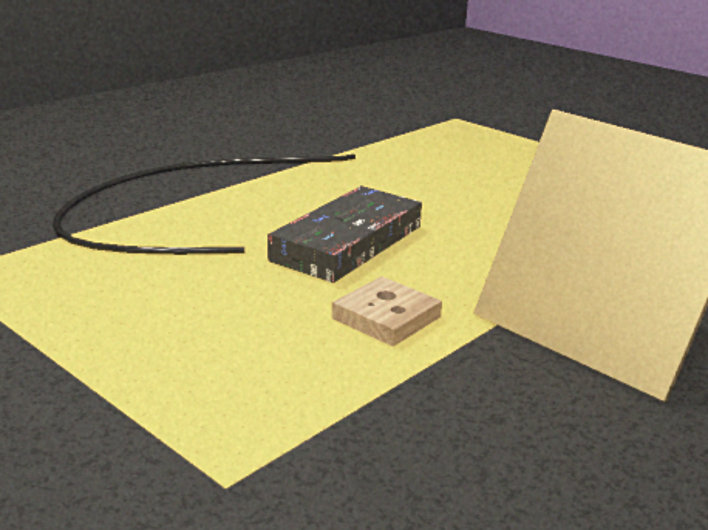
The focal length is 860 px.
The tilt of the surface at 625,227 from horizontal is 64°.
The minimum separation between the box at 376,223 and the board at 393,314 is 4 cm.
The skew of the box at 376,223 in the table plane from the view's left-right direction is 57°.
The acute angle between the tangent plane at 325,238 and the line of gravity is 90°.
